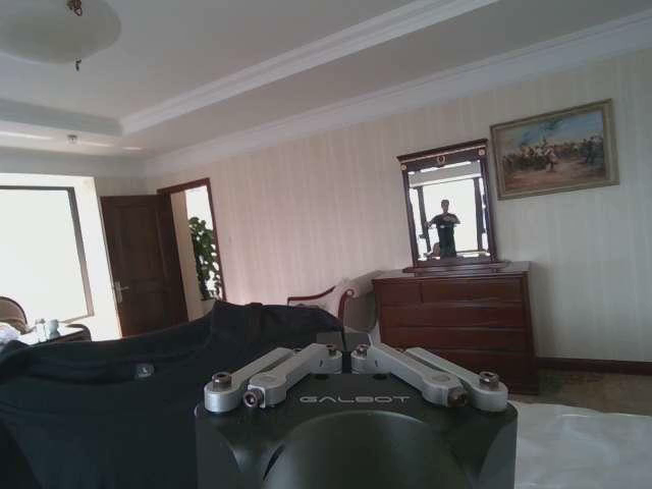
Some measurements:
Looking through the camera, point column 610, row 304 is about 294 cm away.
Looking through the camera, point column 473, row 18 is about 240 cm away.
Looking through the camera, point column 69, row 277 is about 485 cm away.
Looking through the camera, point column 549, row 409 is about 143 cm away.
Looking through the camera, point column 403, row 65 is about 302 cm away.
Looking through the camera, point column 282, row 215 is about 430 cm away.
